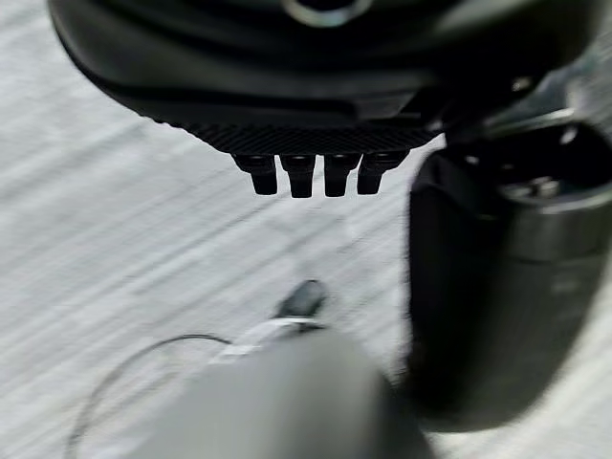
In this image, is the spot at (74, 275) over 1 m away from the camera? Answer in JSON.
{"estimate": false}
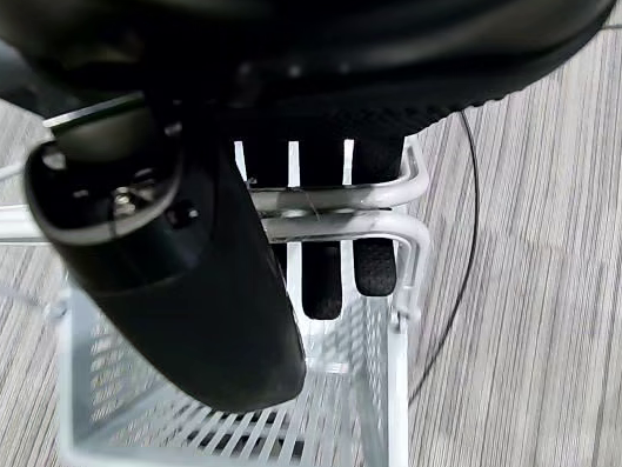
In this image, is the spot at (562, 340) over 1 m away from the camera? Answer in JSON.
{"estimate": false}
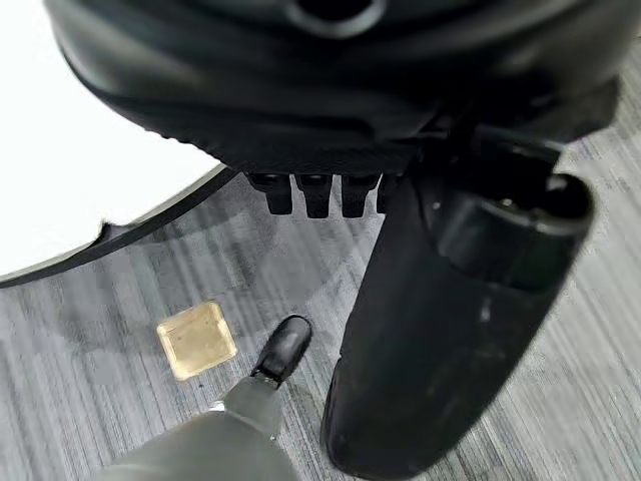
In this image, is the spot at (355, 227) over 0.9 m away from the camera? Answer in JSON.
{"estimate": false}
